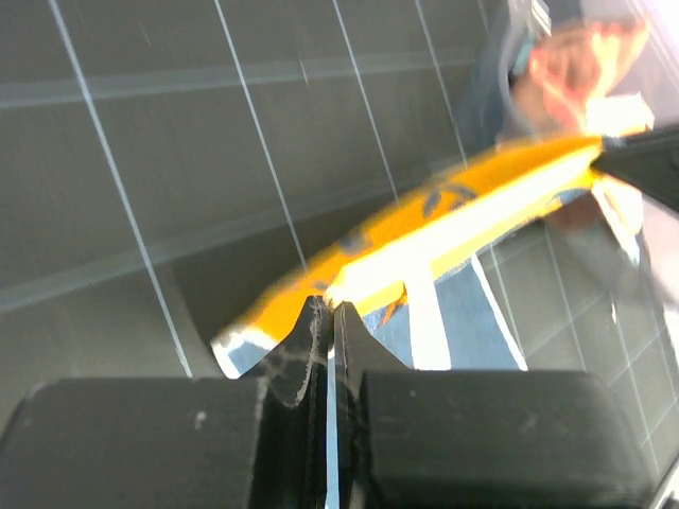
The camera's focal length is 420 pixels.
Guess how far the white tag at pixel (428, 318) is from the lens. I need it in cm. Answer: 17.4 centimetres
Which one is deeper in the image, the point at (449, 94) or the point at (498, 66)? Answer: The point at (449, 94)
Depth-wise, the point at (564, 102) or the point at (228, 251): which comes first? Answer: The point at (228, 251)
How far away does the point at (633, 417) sit from the point where this was shot (cm)? Answer: 56.0 centimetres
I'm wondering how far the point at (564, 102) is from the white tag at pixel (428, 318). I need it in cm. Answer: 35.6 centimetres
Tell me: the point at (410, 136) or the point at (205, 382), which is nearer the camera? Answer: The point at (205, 382)
